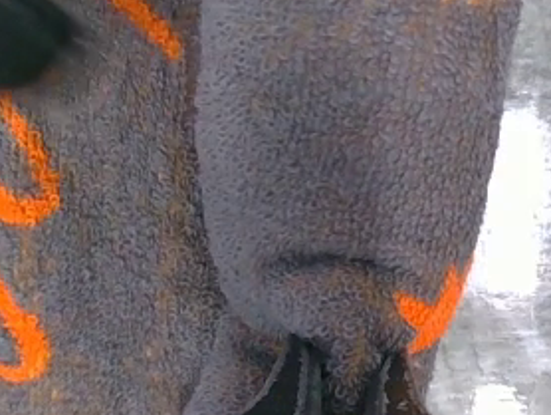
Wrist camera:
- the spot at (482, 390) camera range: 170 mm
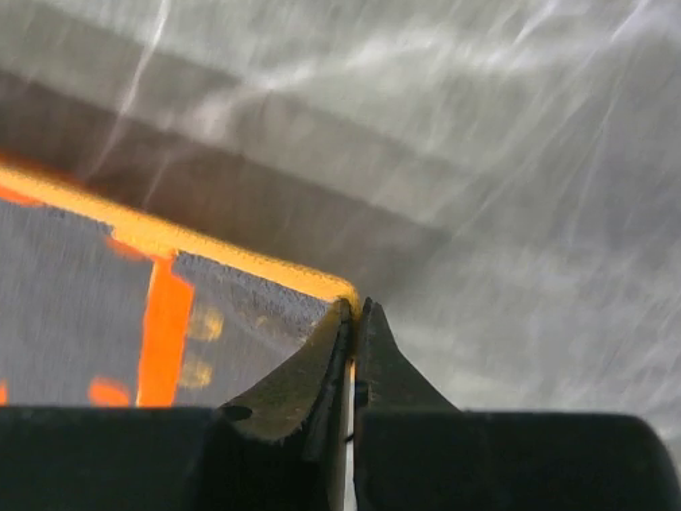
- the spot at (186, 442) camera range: 33 mm
